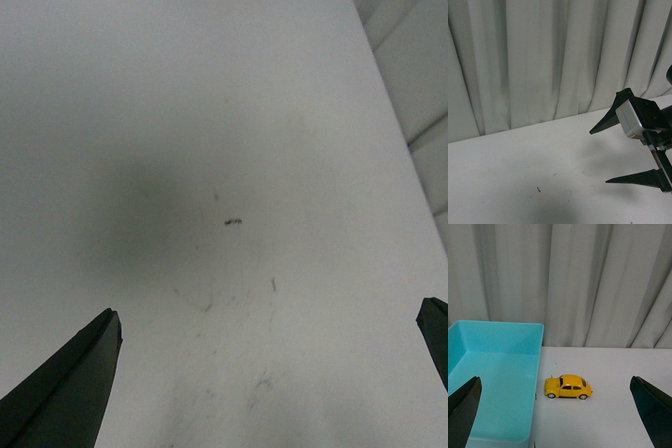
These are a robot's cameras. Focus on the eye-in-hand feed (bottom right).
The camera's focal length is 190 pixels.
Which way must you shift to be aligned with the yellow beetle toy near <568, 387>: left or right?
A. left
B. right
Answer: B
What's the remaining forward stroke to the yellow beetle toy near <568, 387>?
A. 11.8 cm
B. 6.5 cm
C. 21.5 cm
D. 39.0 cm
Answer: C
